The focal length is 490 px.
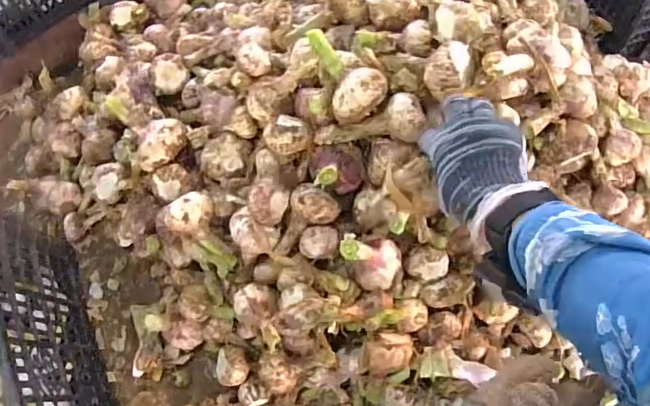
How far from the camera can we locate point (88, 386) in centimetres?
59.6

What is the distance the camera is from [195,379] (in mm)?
633

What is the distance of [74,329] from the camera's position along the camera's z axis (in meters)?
0.627

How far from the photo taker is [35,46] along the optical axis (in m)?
0.855

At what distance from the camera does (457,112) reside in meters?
0.426

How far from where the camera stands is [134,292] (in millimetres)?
677

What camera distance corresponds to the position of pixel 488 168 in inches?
15.54
